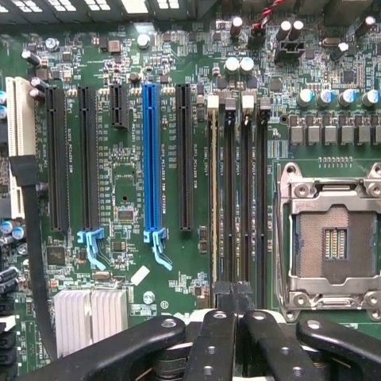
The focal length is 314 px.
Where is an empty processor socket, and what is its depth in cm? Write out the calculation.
Position in the image: (336, 239)
Edge pixels: (336, 178), (336, 309)
Apparent span = 309 - 178 = 131 px
Actual span ≈ 8.4 cm
Distance from the camera = focal length · actual span / apparent span = 314 · 8.4 / 131 = 20.1 cm
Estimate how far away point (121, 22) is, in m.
0.20
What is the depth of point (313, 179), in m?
0.20
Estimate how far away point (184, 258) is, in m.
0.20
